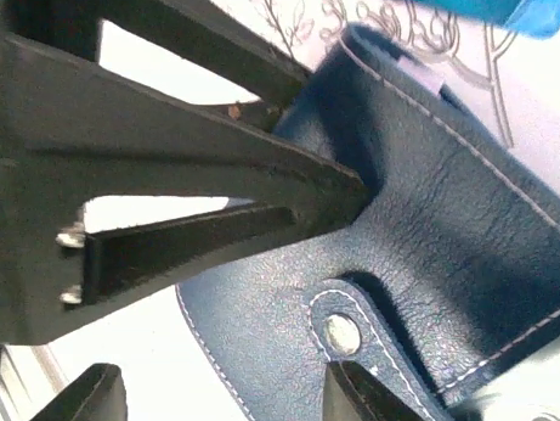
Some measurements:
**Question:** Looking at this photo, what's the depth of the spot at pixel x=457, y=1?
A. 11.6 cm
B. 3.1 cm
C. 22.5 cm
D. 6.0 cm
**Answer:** A. 11.6 cm

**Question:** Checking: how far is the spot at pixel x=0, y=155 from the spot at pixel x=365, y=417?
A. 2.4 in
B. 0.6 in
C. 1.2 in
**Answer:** A. 2.4 in

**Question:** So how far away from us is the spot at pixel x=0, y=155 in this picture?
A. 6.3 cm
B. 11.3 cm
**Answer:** A. 6.3 cm

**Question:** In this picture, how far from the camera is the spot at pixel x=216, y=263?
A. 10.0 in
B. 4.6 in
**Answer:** B. 4.6 in

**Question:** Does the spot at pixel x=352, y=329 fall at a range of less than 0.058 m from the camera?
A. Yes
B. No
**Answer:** B. No

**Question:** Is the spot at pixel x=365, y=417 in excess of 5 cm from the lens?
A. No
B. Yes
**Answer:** B. Yes

